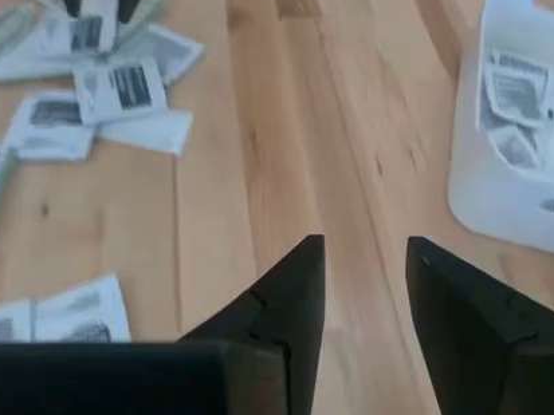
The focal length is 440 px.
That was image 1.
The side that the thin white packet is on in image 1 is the left.
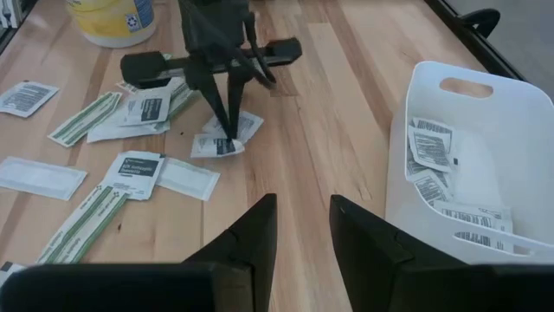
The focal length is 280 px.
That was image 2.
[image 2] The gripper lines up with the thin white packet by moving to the left.
